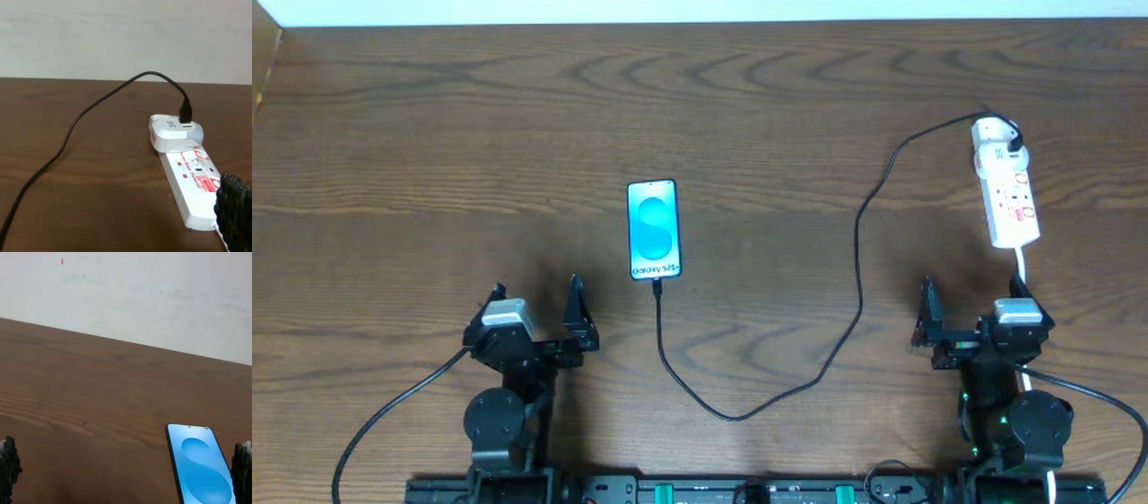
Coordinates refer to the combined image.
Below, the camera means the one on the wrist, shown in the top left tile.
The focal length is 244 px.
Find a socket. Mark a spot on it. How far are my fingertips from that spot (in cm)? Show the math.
Where the fingertips would meet: at (91, 205), depth ≈ 9.5 cm
Socket: at (191, 178), depth ≈ 30.0 cm
Ahead = object depth − fingertip depth = 30.0 − 9.5 = 20.5 cm
Right of the fingertips ≈ 12.4 cm
Down from the fingertips ≈ 4.2 cm
Distance = √(ahead² + right² + down²) = √(20.5² + 12.4² + 4.2²) = 24.3 cm
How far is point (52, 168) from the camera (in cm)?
34.6
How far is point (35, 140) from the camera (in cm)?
40.0
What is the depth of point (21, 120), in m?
0.452
